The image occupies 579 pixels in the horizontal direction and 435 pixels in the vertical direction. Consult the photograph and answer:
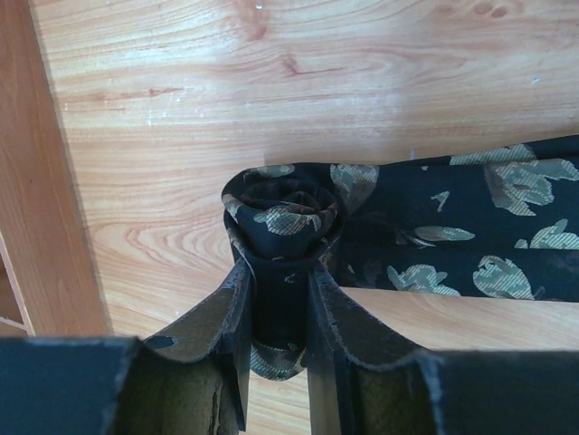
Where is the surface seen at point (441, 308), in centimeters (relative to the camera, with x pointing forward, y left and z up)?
(17.1, -6.7, -4.0)

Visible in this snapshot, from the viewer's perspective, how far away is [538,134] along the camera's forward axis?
13.5cm

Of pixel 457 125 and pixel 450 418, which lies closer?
pixel 450 418

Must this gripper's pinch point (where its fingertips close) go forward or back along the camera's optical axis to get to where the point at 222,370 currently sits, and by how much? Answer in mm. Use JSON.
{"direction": "back", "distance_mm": 79}

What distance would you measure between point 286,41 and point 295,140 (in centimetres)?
4.0

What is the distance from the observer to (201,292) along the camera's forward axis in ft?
0.75

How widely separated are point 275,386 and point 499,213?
0.16 meters

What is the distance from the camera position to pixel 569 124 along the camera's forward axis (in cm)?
13.0

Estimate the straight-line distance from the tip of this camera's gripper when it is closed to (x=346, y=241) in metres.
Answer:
0.04

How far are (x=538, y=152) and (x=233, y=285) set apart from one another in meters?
0.11

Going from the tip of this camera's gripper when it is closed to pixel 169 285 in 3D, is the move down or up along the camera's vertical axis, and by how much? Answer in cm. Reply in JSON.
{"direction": "down", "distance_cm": 2.2}

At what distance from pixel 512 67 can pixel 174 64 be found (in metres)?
0.14

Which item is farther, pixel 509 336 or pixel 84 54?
pixel 84 54

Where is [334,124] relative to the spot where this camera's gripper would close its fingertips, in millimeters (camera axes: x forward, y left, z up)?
(14, -22, 57)

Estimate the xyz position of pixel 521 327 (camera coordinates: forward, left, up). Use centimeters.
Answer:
(16.0, -9.5, -4.5)

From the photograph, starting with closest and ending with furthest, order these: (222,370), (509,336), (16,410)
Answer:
(16,410)
(222,370)
(509,336)

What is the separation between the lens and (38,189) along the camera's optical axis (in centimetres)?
22.2

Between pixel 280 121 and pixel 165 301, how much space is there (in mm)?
140

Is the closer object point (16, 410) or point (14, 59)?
point (16, 410)

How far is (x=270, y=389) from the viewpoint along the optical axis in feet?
0.76

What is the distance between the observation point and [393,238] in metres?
0.16

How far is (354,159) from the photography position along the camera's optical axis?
164 millimetres

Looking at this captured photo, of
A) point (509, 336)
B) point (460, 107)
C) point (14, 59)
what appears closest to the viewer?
point (460, 107)

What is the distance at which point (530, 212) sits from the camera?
0.13 metres

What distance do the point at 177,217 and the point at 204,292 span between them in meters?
0.05

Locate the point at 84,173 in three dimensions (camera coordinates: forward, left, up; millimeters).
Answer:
(235, 124, 27)

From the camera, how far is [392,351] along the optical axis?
0.227 ft
